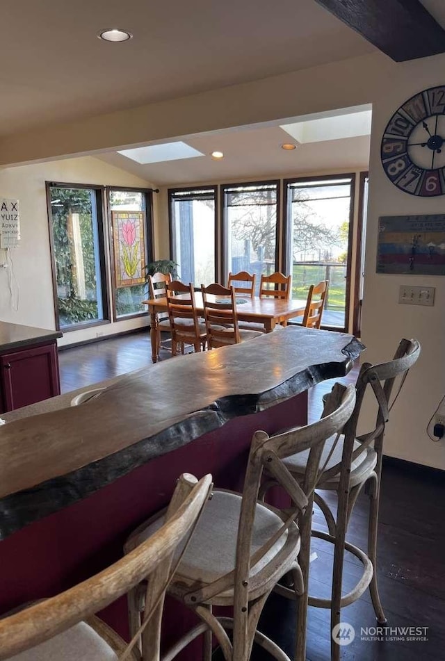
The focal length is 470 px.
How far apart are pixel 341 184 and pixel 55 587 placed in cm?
567

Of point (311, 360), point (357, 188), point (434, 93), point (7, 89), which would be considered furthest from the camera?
point (357, 188)

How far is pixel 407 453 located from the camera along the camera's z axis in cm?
290

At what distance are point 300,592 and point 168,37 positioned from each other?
8.59ft

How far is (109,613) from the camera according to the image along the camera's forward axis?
1.21m

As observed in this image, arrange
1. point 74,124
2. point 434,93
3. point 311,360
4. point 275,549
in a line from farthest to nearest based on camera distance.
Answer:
point 74,124 → point 434,93 → point 311,360 → point 275,549

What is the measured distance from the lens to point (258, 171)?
6180 millimetres

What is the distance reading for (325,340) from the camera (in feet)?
6.33

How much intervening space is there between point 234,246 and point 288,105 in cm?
378

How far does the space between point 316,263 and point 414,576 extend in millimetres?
4709

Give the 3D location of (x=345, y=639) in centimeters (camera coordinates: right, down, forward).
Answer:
(44, 110, 169)

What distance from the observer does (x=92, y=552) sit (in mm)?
1112

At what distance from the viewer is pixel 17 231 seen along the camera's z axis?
542 centimetres

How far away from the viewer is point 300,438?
3.02ft

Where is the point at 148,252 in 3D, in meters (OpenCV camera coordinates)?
(-1.13, -1.19, 7.25)

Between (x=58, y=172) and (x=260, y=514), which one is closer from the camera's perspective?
(x=260, y=514)

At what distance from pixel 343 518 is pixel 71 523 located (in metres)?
0.83

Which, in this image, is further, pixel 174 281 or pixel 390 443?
pixel 174 281

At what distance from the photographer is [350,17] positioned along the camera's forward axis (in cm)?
197

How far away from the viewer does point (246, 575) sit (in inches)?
38.6

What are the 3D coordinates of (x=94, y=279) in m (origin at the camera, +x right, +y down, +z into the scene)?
(-1.77, -0.71, 6.55)

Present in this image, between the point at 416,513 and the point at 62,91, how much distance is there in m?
3.59

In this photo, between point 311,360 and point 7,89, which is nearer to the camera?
point 311,360
